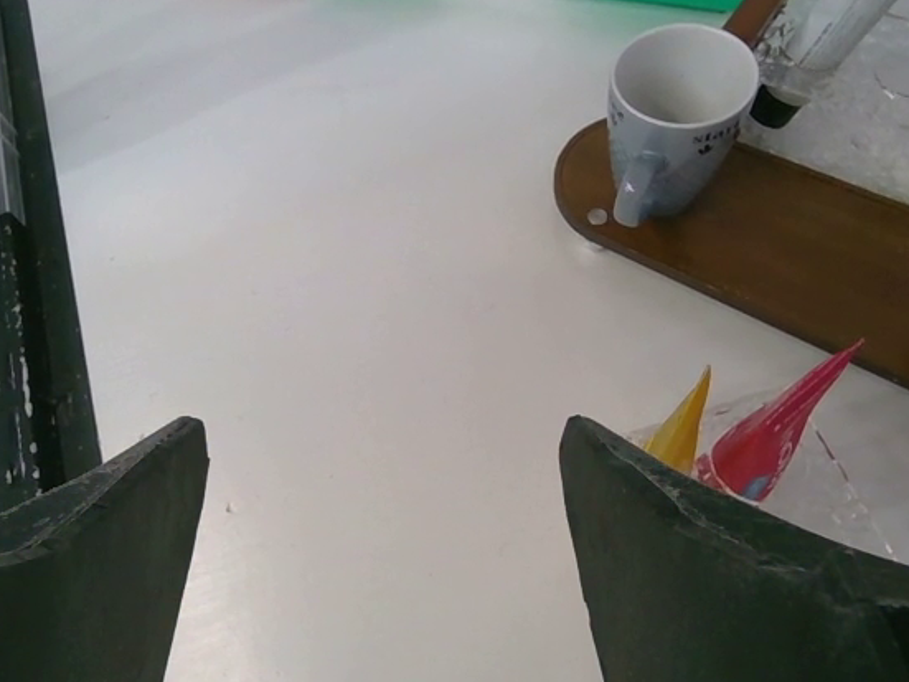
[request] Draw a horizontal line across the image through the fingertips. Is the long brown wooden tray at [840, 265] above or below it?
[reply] Above.
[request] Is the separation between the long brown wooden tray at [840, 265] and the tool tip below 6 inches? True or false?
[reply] False.
